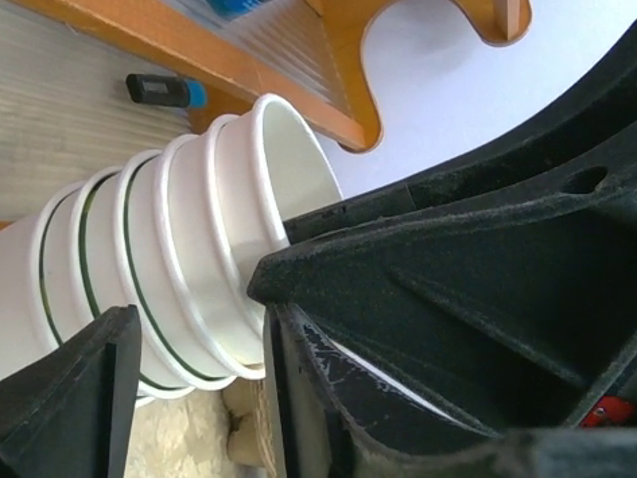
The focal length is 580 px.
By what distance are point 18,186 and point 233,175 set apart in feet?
0.717

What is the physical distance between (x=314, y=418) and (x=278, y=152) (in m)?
0.142

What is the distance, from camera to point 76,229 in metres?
0.178

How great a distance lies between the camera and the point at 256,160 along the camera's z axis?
159 mm

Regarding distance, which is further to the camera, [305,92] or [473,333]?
[305,92]

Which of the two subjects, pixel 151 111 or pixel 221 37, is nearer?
pixel 221 37

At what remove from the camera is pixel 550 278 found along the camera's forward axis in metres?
0.137

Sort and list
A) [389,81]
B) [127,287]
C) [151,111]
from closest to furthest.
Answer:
[127,287], [151,111], [389,81]

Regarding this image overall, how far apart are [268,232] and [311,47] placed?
32.0 cm

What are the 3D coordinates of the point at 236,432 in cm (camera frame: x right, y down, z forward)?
(-6.6, 15.4, 46.1)

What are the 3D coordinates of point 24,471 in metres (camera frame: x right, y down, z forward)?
(-0.033, 0.026, 0.061)

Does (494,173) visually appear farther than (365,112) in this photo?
No

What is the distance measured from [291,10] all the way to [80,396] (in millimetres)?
387

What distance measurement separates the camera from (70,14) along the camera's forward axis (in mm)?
156

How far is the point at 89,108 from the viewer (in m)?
0.394

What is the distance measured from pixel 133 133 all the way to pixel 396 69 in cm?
24.7

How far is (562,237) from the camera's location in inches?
5.23

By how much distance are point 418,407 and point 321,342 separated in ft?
0.104

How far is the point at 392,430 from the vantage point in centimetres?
7.3

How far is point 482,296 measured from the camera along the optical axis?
0.141 m

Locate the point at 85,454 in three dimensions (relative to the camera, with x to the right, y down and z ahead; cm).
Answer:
(-3.7, 3.4, 8.9)

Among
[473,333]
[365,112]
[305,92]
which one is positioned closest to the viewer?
[473,333]

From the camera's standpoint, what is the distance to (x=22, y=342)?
180mm
